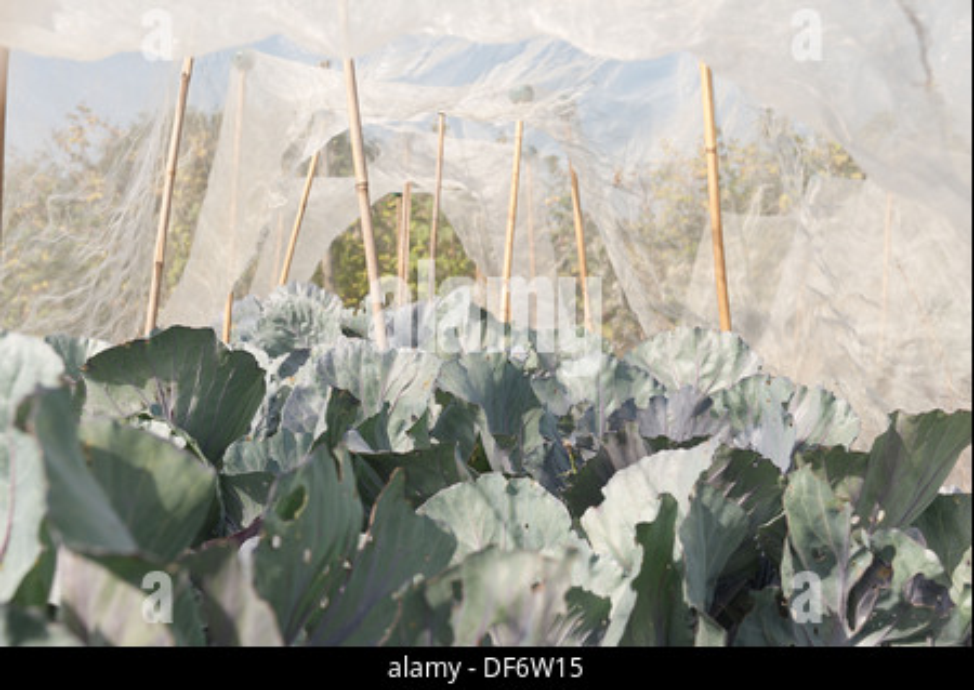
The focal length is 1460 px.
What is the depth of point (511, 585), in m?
2.115
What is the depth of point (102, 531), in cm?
205.0
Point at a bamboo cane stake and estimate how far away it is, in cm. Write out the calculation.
Position in the image: (364, 202)
Edge pixels: (347, 59), (382, 349)
Span in the image = √((382 - 347)² + (349 - 59)²) = 292 px
Physical span ≈ 81.0 cm
Depth = focal length × physical span / span in the image = 1460 × 81.0 / 292 = 405.0 cm
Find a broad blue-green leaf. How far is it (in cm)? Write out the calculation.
Position in the image: (306, 539)
Edge pixels: (284, 641), (330, 453)
Span in the image = √((330 - 284)² + (641 - 453)²) = 194 px
Physical span ≈ 28.3 cm
Depth = focal length × physical span / span in the image = 1460 × 28.3 / 194 = 213.0 cm
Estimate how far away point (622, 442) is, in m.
2.699
